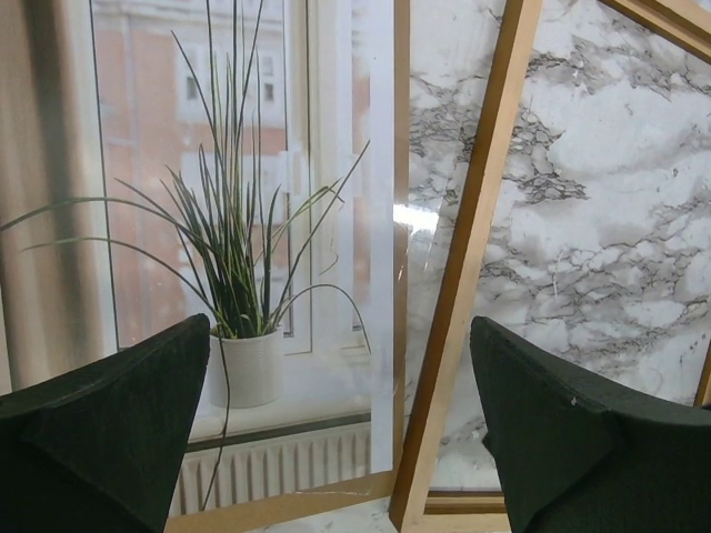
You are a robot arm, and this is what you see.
Between pixel (x=27, y=199) and pixel (x=328, y=154), which is nearer the lens?
pixel (x=27, y=199)
distance camera pixel (x=141, y=46)
(in inches) Just the number.
9.1
Tell me the distance from the viewpoint to pixel (x=249, y=217). (in inches) Just the number.
10.2
Do you think pixel (x=508, y=342) or pixel (x=308, y=78) is closer to the camera?
pixel (x=508, y=342)
Any idea how far pixel (x=172, y=107) is from pixel (x=508, y=342) (inches)? Just the number.
8.6
I'd like the distance from the camera to pixel (x=172, y=107). (in inches) Just the number.
9.4
How far would I have to move to get from pixel (x=308, y=78) to pixel (x=328, y=154) in a straight line (inches)? Just the number.
1.8
